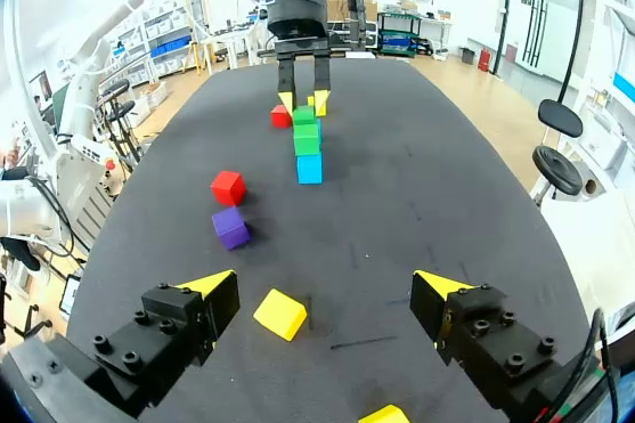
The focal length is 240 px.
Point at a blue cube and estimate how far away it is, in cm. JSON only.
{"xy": [309, 163], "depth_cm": 29.7}
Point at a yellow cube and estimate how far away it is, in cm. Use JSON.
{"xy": [278, 312], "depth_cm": 16.5}
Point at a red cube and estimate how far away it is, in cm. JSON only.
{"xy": [228, 186], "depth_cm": 26.4}
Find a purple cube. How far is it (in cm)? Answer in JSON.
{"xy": [230, 229], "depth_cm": 22.3}
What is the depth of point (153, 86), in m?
2.552
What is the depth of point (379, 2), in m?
3.190
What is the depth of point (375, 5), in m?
2.815
